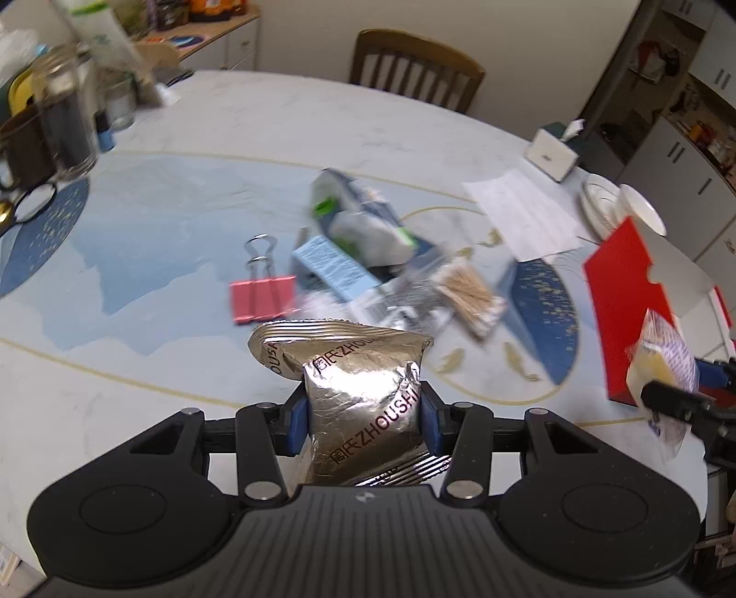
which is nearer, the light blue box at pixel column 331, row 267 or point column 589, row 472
Point column 589, row 472
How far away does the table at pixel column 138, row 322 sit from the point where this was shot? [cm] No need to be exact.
Approximately 24 cm
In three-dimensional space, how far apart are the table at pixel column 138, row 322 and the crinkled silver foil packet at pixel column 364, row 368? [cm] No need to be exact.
Approximately 22 cm
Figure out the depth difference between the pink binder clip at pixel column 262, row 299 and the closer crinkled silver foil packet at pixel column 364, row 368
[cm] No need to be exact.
Approximately 13 cm
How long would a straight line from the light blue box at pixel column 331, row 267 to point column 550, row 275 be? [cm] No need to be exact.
Approximately 28 cm
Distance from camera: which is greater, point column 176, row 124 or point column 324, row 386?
Point column 176, row 124
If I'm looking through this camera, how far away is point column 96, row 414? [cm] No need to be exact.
Approximately 19 cm
